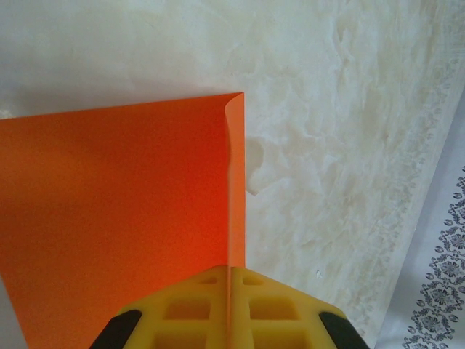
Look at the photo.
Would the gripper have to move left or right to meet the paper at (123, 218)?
left

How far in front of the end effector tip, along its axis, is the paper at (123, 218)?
0.011 m

